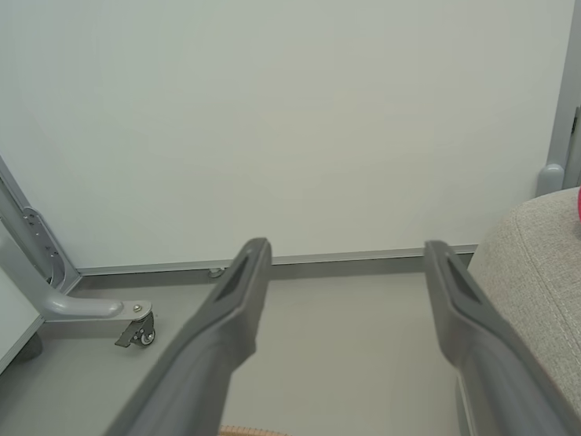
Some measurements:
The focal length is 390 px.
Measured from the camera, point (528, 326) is 274 mm away.
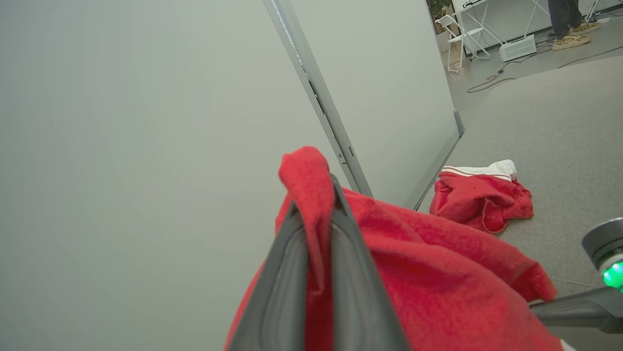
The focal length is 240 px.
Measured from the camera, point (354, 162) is 782 mm away.
